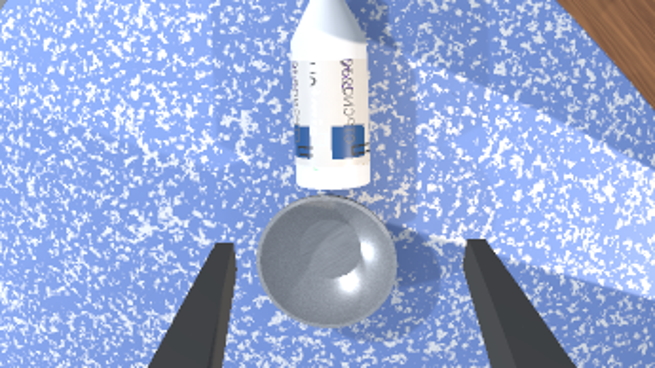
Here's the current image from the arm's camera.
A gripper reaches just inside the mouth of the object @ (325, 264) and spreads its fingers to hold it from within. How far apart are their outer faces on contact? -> 10.8 cm.
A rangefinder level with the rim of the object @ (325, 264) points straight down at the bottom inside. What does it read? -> 3.9 cm.
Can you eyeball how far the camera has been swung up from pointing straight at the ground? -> 13°.
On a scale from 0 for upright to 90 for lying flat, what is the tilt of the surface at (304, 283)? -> 51°.
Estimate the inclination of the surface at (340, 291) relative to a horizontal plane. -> 39°.
